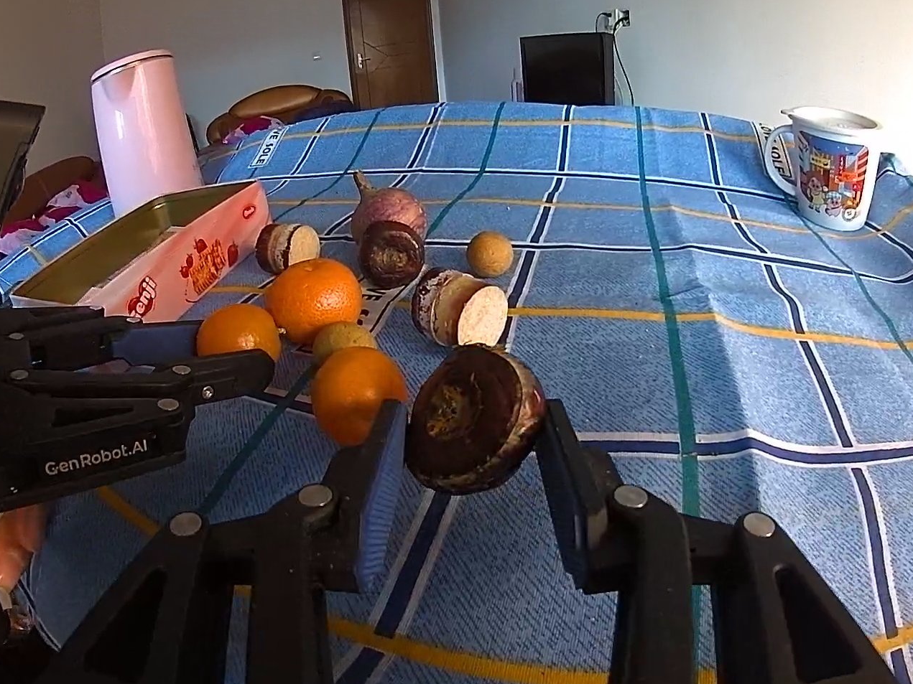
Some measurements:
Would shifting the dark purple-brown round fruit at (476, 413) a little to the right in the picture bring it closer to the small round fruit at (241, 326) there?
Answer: no
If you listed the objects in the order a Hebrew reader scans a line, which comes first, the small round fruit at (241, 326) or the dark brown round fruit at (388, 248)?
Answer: the dark brown round fruit
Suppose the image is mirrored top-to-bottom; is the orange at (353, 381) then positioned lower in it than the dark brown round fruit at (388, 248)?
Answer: no
